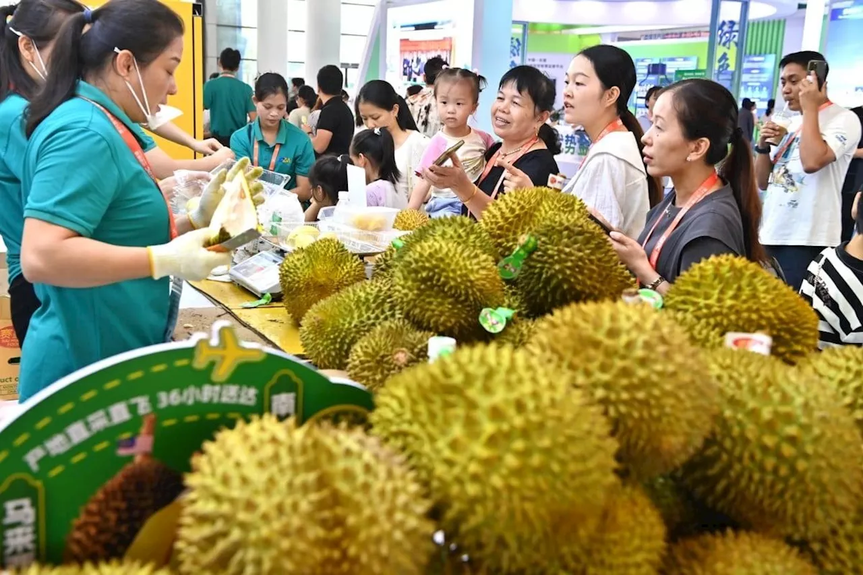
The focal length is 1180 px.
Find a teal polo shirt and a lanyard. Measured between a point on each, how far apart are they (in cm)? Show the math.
Teal polo shirt: at (97, 212), depth ≈ 201.6 cm
Lanyard: at (137, 156), depth ≈ 218.6 cm
Gap across the image ≈ 11.6 cm
Depth gap = 218.6 − 201.6 = 17.0 cm
Total distance = √(gap across the image² + depth gap²) = √(11.6² + 17.0²) = 20.6 cm
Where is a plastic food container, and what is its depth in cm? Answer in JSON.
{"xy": [366, 218], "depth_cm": 313.9}
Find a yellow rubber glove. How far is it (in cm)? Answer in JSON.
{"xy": [185, 257], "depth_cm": 204.3}
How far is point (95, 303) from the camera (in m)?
2.157
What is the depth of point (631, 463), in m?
1.462
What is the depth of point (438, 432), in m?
1.376
